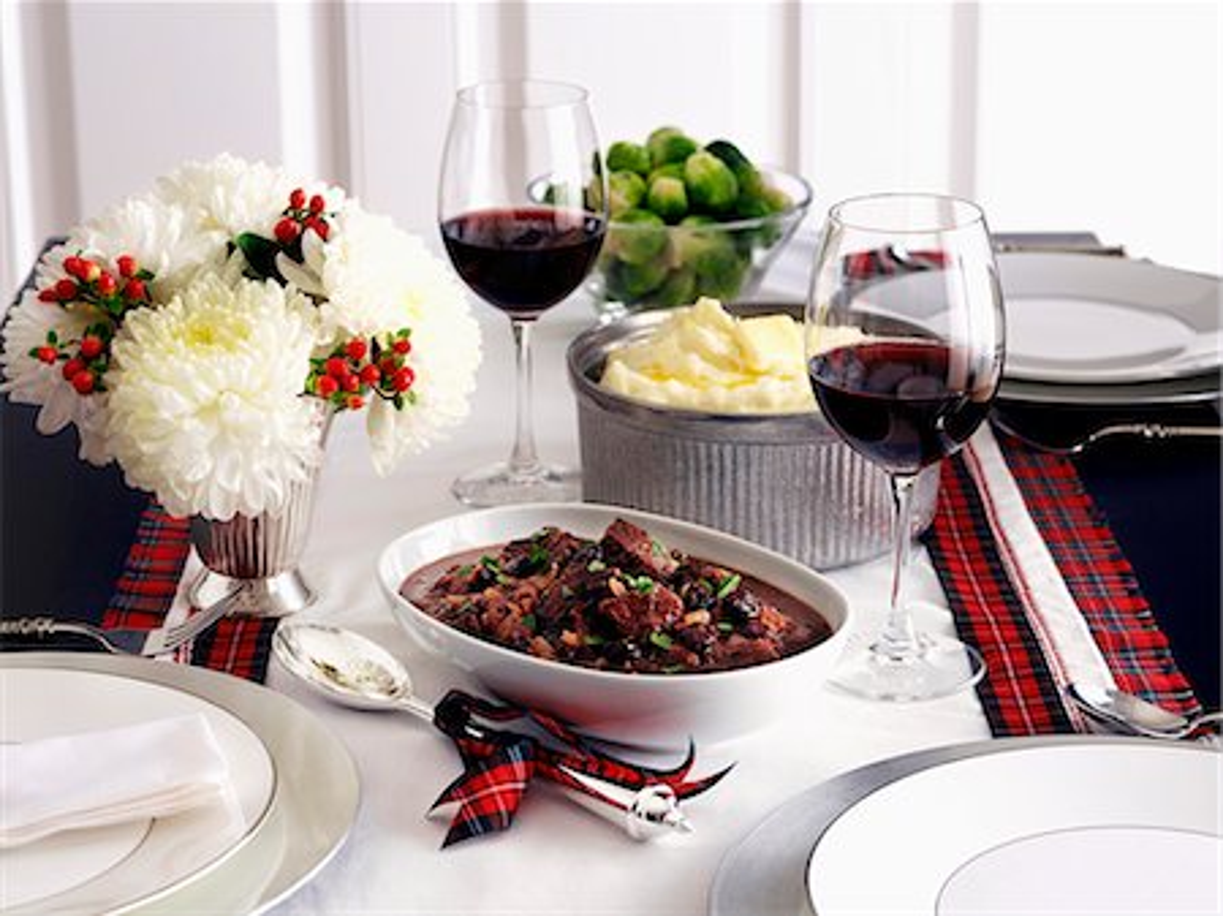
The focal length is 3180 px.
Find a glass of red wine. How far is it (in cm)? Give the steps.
Location: (903, 390)
Edge pixels: (903, 194), (903, 699)
Size in the image = 699 − 194 = 505 px
Real size ≈ 22.0 cm
Depth = focal length × real size / size in the image = 3180 × 22.0 / 505 = 138.5 cm
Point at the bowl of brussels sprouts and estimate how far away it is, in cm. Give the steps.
Location: (688, 224)
Edge pixels: (591, 275), (803, 180)
Size in the image = √((803 − 591)² + (275 − 180)²) = 232 px
Real size ≈ 13.7 cm
Depth = focal length × real size / size in the image = 3180 × 13.7 / 232 = 187.8 cm
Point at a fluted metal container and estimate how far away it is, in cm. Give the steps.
Location: (732, 466)
Edge pixels: (577, 403), (922, 528)
Size in the image = √((922 − 577)² + (528 − 403)²) = 367 px
Real size ≈ 17.8 cm
Depth = focal length × real size / size in the image = 3180 × 17.8 / 367 = 154.2 cm
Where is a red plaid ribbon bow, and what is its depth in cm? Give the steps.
Location: (531, 759)
Edge pixels: (463, 759), (724, 776)
Size in the image = √((724 − 463)² + (776 − 759)²) = 262 px
Real size ≈ 10.9 cm
Depth = focal length × real size / size in the image = 3180 × 10.9 / 262 = 132.3 cm
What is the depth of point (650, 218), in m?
1.854
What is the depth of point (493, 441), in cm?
175.0
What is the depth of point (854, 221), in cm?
140.2
